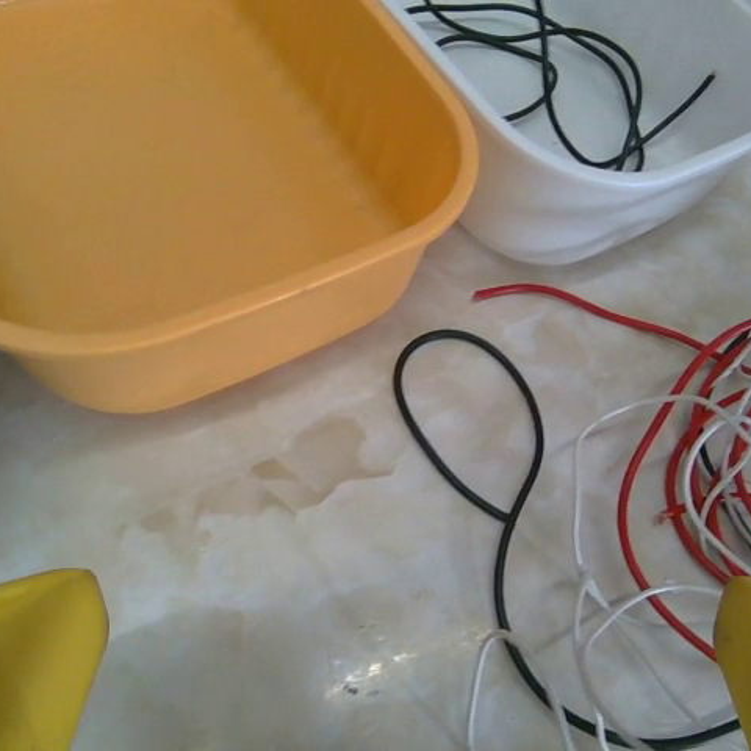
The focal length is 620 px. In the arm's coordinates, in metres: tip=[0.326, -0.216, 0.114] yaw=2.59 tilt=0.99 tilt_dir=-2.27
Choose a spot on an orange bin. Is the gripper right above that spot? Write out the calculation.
Orange bin: pixel (174, 194)
Going straight down, the gripper lands at: (334, 665)
Offset right in the picture: about -0.074 m
Offset up in the picture: about 0.166 m
Picture right, in the arm's axes = (cos(yaw), sin(yaw)) = (cos(2.59), sin(2.59)) = (-0.852, 0.524)
Picture up, in the arm's axes = (-sin(yaw), cos(yaw)) = (-0.524, -0.852)
Move = offset right * picture right + offset up * picture up = -0.074 * (-0.852, 0.524) + 0.166 * (-0.524, -0.852) = (-0.024, -0.180) m
Goal = tip + move = (0.326, -0.216) + (-0.024, -0.180) = (0.302, -0.396) m
Length of the move = sqrt((-0.024)^2 + (-0.180)^2) = 0.182 m
Lined up (within 0.02 m)? 0.182 >= 0.02, so no
